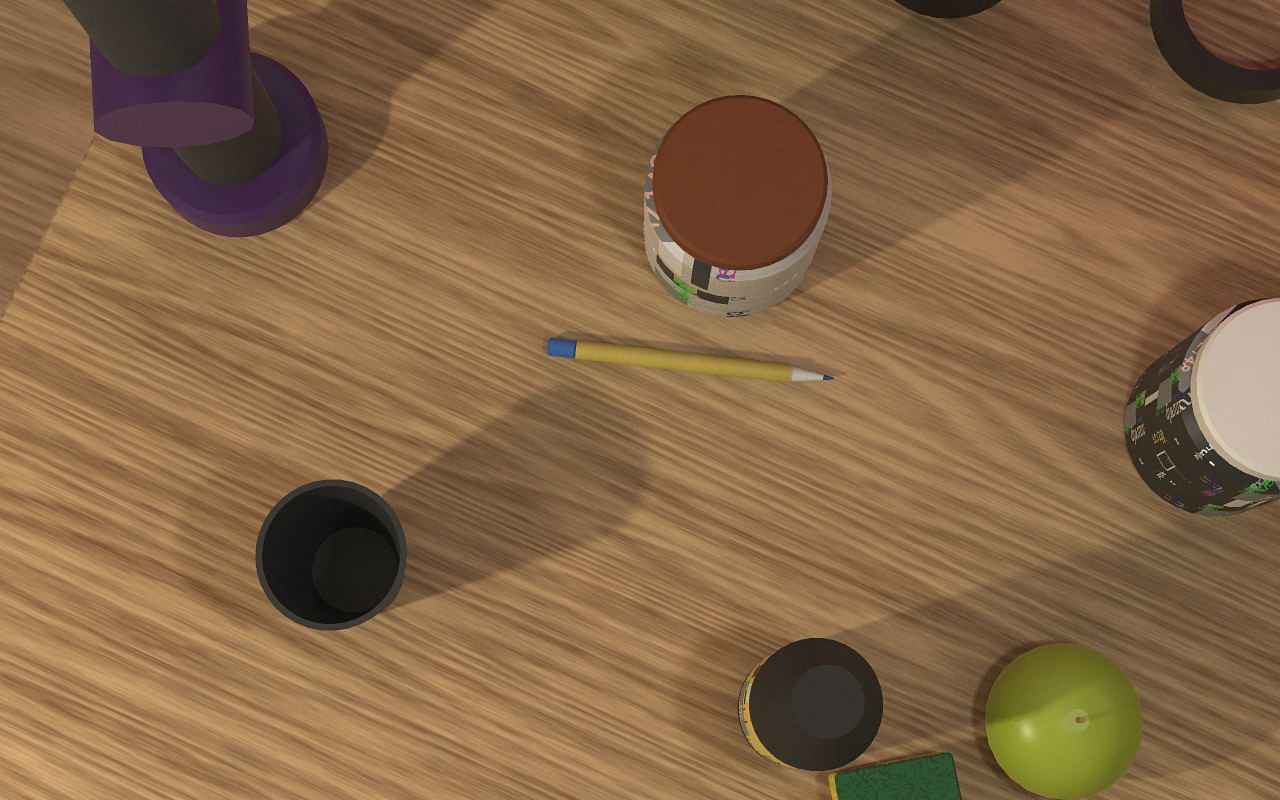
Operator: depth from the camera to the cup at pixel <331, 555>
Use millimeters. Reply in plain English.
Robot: The distance between the lens and the cup at pixel <331, 555> is 1083 millimeters.
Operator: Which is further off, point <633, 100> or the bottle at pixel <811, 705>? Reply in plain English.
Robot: Given point <633, 100> and the bottle at pixel <811, 705>, the farther one from the lens is point <633, 100>.
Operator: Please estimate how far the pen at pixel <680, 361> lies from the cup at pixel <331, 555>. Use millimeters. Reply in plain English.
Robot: The 3D distance between the pen at pixel <680, 361> and the cup at pixel <331, 555> comes to 195 millimeters.
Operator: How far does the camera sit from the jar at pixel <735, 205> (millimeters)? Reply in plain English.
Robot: From the viewpoint of this photo, the jar at pixel <735, 205> is 1001 millimeters away.
